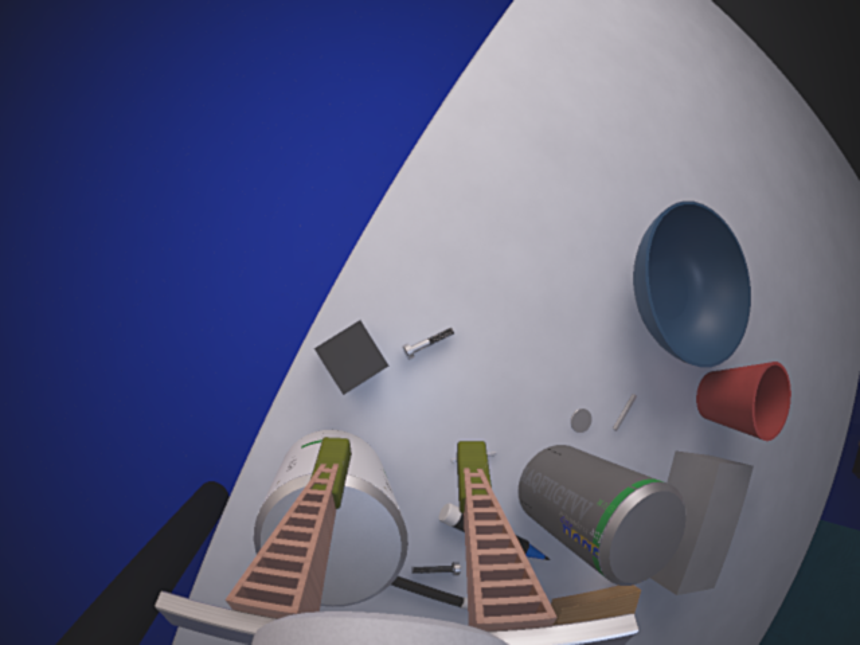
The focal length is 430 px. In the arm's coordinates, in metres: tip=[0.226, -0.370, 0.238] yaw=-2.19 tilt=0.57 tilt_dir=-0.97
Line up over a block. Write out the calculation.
Block: pixel (351, 356)
Spot straight below the gripper: (373, 401)
Gap right in the image ≈ -0.016 m
Gap up in the image ≈ 0.031 m
Image right, in the arm's axes = (cos(yaw), sin(yaw)) = (cos(-2.19), sin(-2.19)) = (-0.580, -0.814)
Image up, in the arm's axes = (-sin(yaw), cos(yaw)) = (0.814, -0.580)
Move = gap right · image right + gap up · image up = -0.016 · (-0.580, -0.814) + 0.031 · (0.814, -0.580) = (0.035, -0.005) m
New position = tip + move = (0.226, -0.370) + (0.035, -0.005) = (0.261, -0.375) m
Distance to move = √(0.035² + (-0.005)²) = 0.035 m
Lined up already (within 0.02 m)? 0.035 ≥ 0.02, so no
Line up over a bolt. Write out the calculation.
Bolt: pixel (426, 343)
Spot straight below the gripper: (373, 401)
Gap right in the image ≈ 0.035 m
Gap up in the image ≈ 0.040 m
Image right, in the arm's axes = (cos(yaw), sin(yaw)) = (cos(-2.19), sin(-2.19)) = (-0.580, -0.814)
Image up, in the arm's axes = (-sin(yaw), cos(yaw)) = (0.814, -0.580)
Move = gap right · image right + gap up · image up = 0.035 · (-0.580, -0.814) + 0.040 · (0.814, -0.580) = (0.012, -0.052) m
New position = tip + move = (0.226, -0.370) + (0.012, -0.052) = (0.238, -0.422) m
Distance to move = √(0.012² + (-0.052)²) = 0.053 m
Lined up already (within 0.02 m)? 0.053 ≥ 0.02, so no
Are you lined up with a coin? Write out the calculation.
Coin: pixel (581, 419)
Spot straight below the gripper: (373, 401)
Gap right in the image ≈ 0.164 m
Gap up in the image ≈ -0.020 m
Image right, in the arm's axes = (cos(yaw), sin(yaw)) = (cos(-2.19), sin(-2.19)) = (-0.580, -0.814)
Image up, in the arm's axes = (-sin(yaw), cos(yaw)) = (0.814, -0.580)
Move = gap right · image right + gap up · image up = 0.164 · (-0.580, -0.814) + (-0.020) · (0.814, -0.580) = (-0.111, -0.122) m
New position = tip + move = (0.226, -0.370) + (-0.111, -0.122) = (0.115, -0.492) m
Distance to move = √((-0.111)² + (-0.122)²) = 0.165 m
Lined up (within 0.02 m)? 0.165 ≥ 0.02, so no
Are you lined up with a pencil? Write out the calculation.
Pencil: pixel (430, 593)
Spot straight below the gripper: (373, 401)
Gap right in the image ≈ 0.040 m
Gap up in the image ≈ -0.153 m
Image right, in the arm's axes = (cos(yaw), sin(yaw)) = (cos(-2.19), sin(-2.19)) = (-0.580, -0.814)
Image up, in the arm's axes = (-sin(yaw), cos(yaw)) = (0.814, -0.580)
Move = gap right · image right + gap up · image up = 0.040 · (-0.580, -0.814) + (-0.153) · (0.814, -0.580) = (-0.148, 0.056) m
New position = tip + move = (0.226, -0.370) + (-0.148, 0.056) = (0.078, -0.314) m
Distance to move = √((-0.148)² + 0.056²) = 0.158 m
Lined up (within 0.02 m)? 0.158 ≥ 0.02, so no
